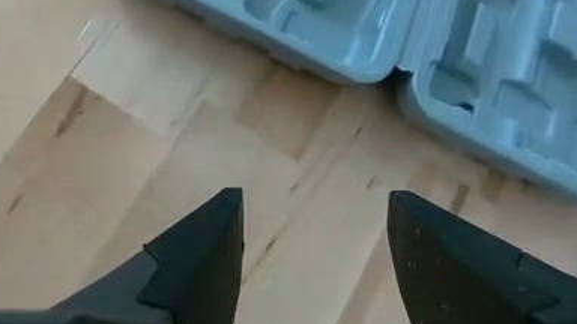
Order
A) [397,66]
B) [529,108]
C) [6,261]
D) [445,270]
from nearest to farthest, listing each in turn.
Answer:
1. [445,270]
2. [6,261]
3. [397,66]
4. [529,108]

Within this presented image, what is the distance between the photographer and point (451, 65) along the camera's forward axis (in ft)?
0.673

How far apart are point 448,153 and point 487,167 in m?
0.021

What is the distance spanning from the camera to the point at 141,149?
0.169 metres

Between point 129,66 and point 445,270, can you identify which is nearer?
point 445,270

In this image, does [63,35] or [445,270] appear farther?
[63,35]

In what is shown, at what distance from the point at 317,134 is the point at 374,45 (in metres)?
0.041

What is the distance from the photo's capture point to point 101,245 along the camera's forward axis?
0.162 meters

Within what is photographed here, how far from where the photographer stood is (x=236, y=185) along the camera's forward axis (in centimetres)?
17.8

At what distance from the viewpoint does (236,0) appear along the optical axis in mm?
167

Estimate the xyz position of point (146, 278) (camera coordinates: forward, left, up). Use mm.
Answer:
(66, 19, -16)

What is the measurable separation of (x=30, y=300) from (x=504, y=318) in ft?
0.470

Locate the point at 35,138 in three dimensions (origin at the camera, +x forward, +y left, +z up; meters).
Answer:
(0.158, 0.084, 0.008)

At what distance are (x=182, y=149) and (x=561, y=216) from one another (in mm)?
172

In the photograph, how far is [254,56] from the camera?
18.5 centimetres

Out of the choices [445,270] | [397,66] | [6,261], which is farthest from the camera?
[397,66]

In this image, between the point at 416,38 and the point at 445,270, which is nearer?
the point at 445,270

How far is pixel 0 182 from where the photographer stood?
153 millimetres

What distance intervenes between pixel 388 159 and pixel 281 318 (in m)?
0.074

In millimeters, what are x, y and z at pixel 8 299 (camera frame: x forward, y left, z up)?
(152, 88, -43)

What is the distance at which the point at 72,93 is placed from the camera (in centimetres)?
16.3

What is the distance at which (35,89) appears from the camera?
159 millimetres

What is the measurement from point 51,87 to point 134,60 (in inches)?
1.15
